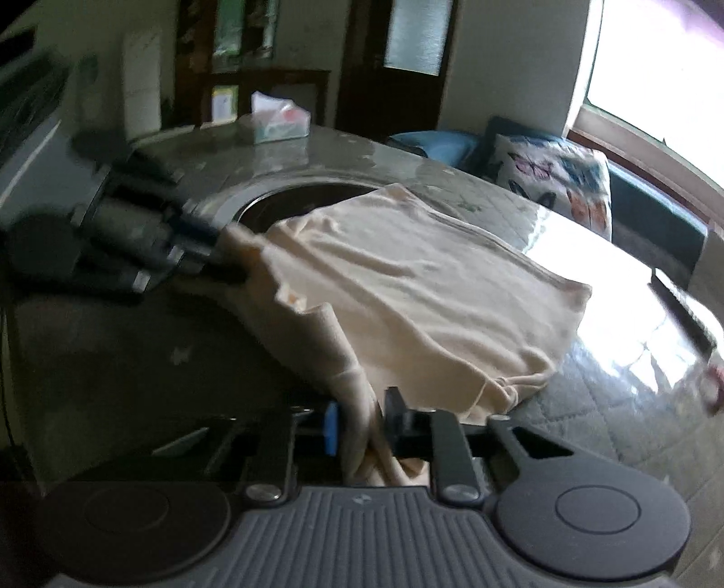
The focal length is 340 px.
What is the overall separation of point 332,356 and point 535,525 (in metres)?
0.106

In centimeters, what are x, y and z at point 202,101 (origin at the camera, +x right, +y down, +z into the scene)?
(-141.5, -183.7, 218.6)

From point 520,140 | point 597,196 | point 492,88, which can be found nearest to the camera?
point 597,196

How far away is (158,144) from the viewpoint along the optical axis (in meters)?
0.544

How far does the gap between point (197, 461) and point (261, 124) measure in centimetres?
61.8

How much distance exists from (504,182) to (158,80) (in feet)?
14.003

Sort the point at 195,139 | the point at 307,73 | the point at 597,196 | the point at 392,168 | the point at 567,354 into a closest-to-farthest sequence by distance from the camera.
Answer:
the point at 567,354
the point at 392,168
the point at 195,139
the point at 597,196
the point at 307,73

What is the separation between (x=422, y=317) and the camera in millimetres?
239

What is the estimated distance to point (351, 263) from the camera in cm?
28.7

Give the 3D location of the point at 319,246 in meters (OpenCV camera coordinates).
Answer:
(-0.043, -0.062, 0.299)

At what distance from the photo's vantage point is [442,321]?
239 millimetres

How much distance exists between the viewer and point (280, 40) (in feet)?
7.076

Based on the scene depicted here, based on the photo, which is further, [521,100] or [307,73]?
[307,73]

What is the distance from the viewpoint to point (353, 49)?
1.967m

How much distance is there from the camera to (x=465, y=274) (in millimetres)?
291

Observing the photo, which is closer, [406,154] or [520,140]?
[406,154]

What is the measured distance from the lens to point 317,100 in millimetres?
2320

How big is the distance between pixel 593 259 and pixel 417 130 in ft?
6.960

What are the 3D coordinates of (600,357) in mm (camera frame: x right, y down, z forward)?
(206, 38, 238)

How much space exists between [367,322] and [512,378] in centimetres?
10.2

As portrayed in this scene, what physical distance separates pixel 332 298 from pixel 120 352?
0.508ft

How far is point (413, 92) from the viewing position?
1.998m

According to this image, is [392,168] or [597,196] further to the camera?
[597,196]
